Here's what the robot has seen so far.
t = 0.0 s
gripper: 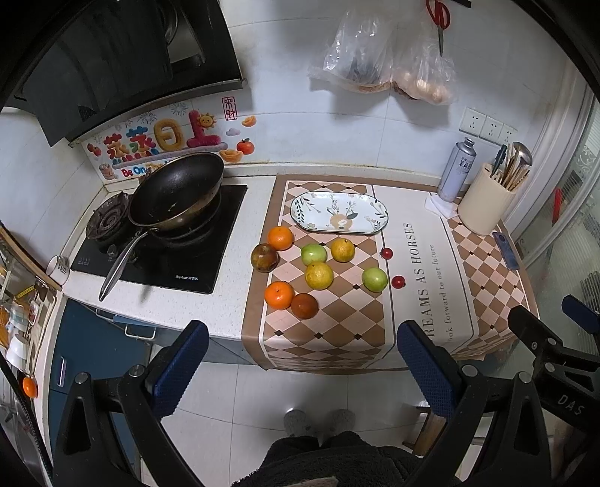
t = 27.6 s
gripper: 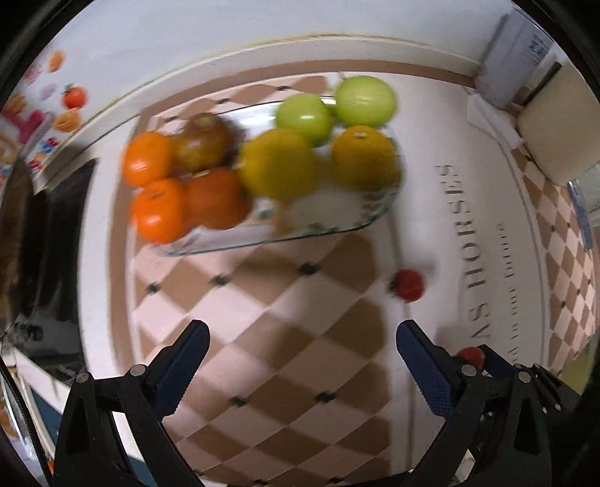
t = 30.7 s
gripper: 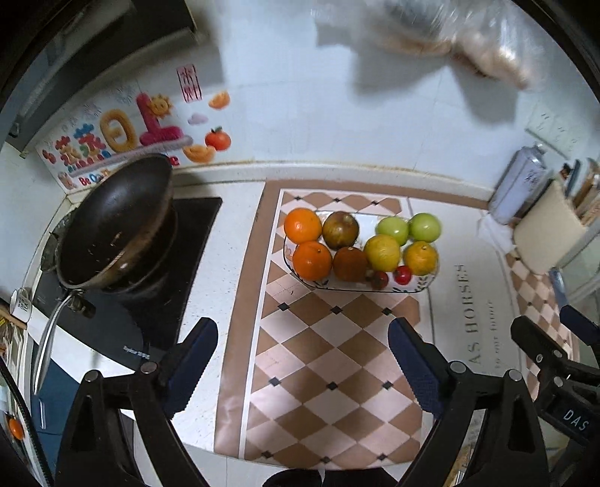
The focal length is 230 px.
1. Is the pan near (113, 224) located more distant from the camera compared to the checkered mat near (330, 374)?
Yes
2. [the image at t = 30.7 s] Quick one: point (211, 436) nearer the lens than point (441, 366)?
No
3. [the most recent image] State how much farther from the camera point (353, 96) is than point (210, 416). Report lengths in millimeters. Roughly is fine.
Approx. 77 millimetres
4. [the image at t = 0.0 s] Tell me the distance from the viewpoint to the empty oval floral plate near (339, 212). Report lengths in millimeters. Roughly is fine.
Approx. 657 millimetres
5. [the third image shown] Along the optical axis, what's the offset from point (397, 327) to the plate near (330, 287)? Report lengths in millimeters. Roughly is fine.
Approx. 258 millimetres
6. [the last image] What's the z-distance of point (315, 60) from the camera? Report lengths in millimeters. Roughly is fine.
Approx. 285 millimetres
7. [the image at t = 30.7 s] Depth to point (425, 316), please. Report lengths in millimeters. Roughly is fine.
Approx. 338 millimetres
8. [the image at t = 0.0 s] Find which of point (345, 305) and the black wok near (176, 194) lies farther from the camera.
The black wok near (176, 194)
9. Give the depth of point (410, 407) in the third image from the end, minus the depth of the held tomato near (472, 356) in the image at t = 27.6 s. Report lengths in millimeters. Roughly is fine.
804 millimetres
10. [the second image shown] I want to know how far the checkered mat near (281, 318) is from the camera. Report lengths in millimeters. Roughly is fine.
Approx. 198 millimetres
